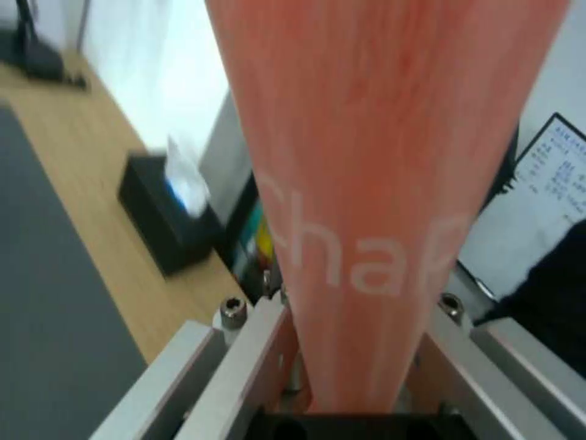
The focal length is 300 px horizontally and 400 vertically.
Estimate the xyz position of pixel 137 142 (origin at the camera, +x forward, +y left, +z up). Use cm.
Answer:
(77.2, 40.7, 15.0)

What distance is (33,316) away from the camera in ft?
1.429

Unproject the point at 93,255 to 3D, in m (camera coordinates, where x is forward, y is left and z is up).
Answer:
(0.538, 0.366, -0.050)

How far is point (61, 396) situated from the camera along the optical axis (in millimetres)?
405

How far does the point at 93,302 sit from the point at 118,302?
0.124 feet

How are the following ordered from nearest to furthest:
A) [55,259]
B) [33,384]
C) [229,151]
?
[33,384]
[55,259]
[229,151]

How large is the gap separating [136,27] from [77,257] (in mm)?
519

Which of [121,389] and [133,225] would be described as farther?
[133,225]

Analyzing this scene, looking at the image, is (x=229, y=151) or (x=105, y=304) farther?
(x=229, y=151)

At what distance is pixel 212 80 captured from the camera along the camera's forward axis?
2.242ft

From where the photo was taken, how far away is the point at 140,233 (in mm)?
619

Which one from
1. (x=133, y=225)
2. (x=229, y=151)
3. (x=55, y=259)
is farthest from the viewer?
(x=229, y=151)

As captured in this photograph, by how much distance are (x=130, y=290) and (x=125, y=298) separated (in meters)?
0.016

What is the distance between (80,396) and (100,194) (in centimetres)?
32.1

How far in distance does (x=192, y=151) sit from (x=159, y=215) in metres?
0.204

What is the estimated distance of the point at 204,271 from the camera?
2.198ft

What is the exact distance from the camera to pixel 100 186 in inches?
24.77

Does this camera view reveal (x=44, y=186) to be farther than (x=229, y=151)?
No

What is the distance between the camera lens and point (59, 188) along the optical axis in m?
0.571

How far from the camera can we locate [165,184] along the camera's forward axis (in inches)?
24.38

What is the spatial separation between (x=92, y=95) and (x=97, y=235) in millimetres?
367

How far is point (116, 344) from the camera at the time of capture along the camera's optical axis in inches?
18.91

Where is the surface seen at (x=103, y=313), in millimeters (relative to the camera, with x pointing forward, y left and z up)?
(495, 320, -118)
